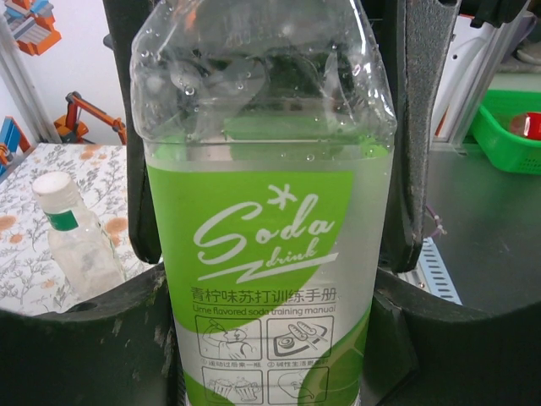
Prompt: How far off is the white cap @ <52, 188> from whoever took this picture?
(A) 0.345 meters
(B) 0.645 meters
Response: A

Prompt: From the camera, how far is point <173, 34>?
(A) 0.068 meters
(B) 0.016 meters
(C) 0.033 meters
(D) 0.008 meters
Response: A

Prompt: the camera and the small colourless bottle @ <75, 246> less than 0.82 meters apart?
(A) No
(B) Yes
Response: B

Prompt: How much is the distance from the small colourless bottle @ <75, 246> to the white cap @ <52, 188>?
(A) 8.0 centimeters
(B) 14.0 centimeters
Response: A

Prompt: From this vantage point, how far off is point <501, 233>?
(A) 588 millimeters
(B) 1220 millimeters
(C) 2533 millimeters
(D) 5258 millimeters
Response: A

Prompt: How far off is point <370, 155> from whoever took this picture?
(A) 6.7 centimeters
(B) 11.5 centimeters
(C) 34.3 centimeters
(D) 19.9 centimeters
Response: A

